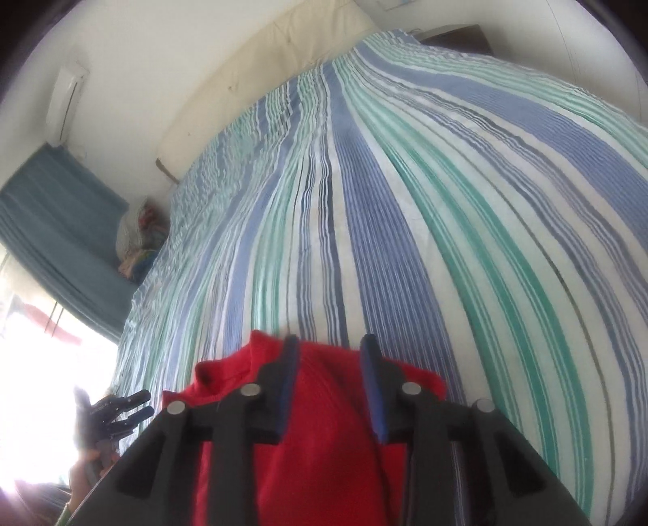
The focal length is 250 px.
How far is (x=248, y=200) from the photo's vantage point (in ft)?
1.839

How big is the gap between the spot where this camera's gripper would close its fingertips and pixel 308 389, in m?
0.044

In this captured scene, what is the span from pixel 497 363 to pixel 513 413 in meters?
0.030

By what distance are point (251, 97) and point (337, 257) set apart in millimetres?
1291

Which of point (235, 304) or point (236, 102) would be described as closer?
point (235, 304)

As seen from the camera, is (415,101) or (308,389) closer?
(308,389)

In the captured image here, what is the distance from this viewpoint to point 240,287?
0.309 metres

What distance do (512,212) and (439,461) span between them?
0.155m

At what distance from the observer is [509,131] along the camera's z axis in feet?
0.497

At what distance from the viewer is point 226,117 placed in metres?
1.100

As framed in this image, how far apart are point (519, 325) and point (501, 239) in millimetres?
57

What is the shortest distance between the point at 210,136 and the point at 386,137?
1342 millimetres

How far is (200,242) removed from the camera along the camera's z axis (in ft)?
2.176

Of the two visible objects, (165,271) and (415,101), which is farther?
(165,271)

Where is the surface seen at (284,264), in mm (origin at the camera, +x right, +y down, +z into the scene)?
(-44, -14, 262)

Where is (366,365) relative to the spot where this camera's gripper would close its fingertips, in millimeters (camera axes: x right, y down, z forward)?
(16, 1, -29)

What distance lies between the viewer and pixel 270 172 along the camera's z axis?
60.4cm

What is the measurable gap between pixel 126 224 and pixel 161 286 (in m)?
1.448

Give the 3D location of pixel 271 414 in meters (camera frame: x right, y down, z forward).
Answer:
(-0.018, 0.045, 0.073)

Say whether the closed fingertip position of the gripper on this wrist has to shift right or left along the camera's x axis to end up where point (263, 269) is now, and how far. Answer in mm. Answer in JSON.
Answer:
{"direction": "left", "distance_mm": 74}

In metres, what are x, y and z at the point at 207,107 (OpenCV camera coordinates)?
(-0.678, -0.973, 1.053)

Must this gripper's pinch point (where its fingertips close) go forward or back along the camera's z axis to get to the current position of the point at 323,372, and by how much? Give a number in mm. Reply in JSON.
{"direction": "forward", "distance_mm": 24}

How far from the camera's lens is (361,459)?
110mm

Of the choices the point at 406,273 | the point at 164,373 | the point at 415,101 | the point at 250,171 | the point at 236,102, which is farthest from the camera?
the point at 236,102

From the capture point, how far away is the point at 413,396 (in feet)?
0.241

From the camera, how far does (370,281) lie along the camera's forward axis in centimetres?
18.3

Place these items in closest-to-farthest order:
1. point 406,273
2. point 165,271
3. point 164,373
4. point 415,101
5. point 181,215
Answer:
point 406,273 < point 415,101 < point 164,373 < point 165,271 < point 181,215
